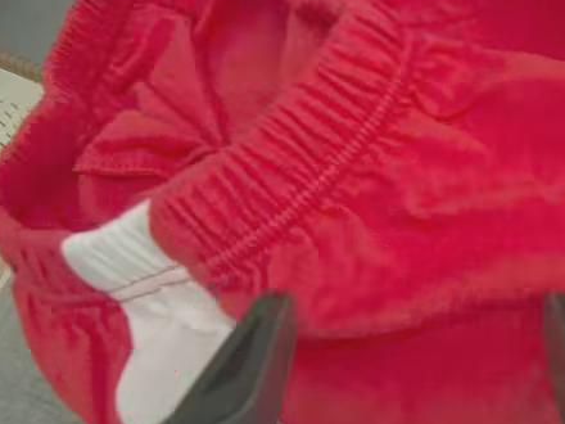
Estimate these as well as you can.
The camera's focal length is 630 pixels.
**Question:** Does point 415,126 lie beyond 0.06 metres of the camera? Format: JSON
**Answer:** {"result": true}

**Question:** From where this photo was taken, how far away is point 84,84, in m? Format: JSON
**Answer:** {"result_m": 0.207}

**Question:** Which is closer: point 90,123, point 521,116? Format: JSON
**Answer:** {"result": "point 521,116"}

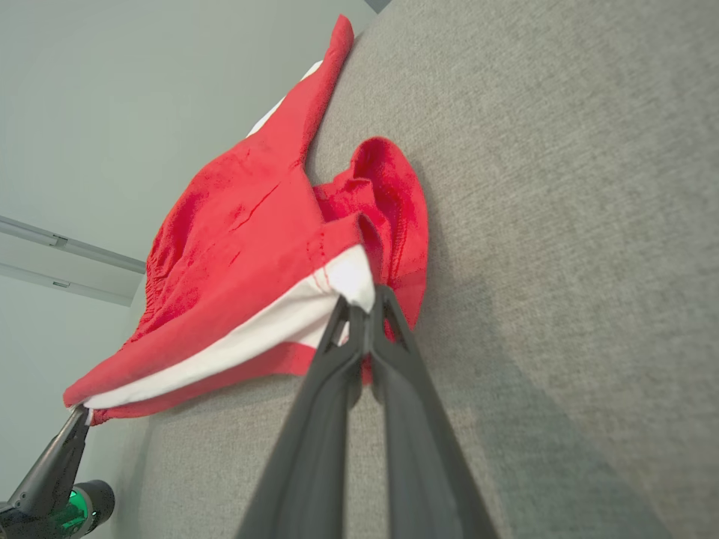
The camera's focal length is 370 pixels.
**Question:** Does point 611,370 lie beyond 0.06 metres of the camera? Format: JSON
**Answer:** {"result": true}

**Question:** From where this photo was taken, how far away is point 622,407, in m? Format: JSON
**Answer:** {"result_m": 0.093}

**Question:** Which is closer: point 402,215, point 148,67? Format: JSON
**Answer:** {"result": "point 402,215"}

